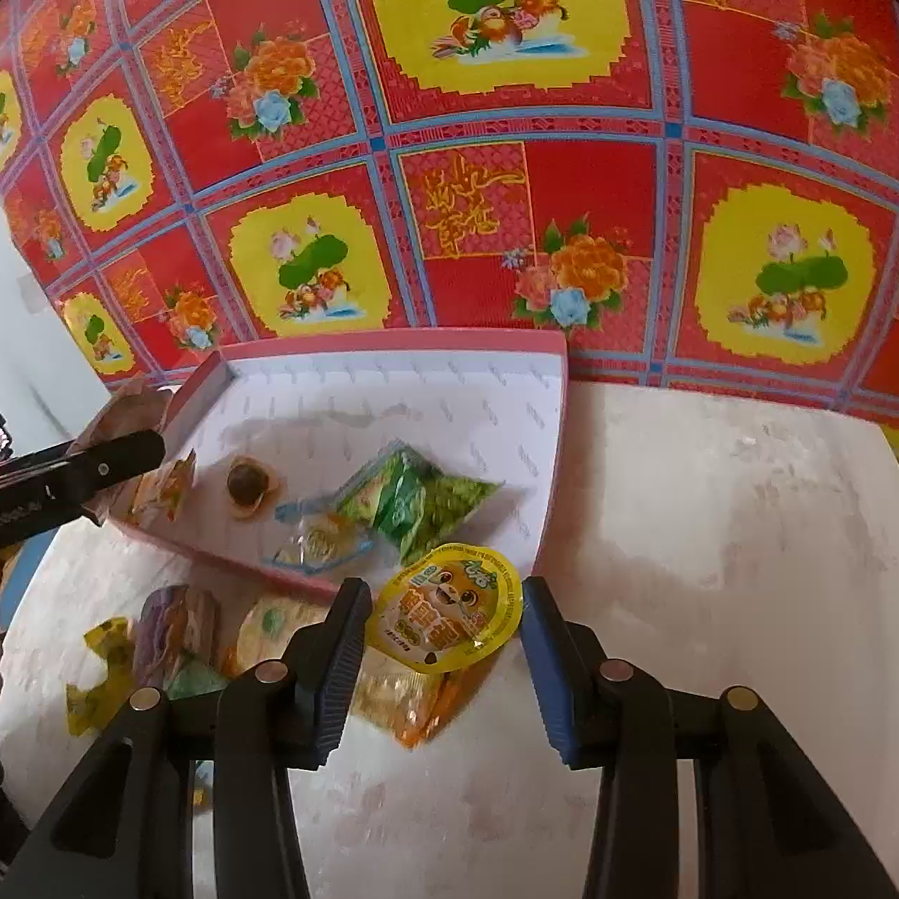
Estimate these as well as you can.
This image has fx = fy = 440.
Query: Camera distance of the purple packet located at (169, 624)? No need to be exact.
Result: 18 cm
Query: What width must the gripper clear to close on the yellow jelly cup located at (446, 610)? No need to be exact.
Result: 4 cm
Query: Out of the yellow wrapper located at (119, 684) and the yellow jelly cup located at (446, 610), which one is the farther away?
Result: The yellow wrapper
Query: nearer the camera? the orange packet located at (418, 702) or the white table located at (729, 532)
Result: The orange packet
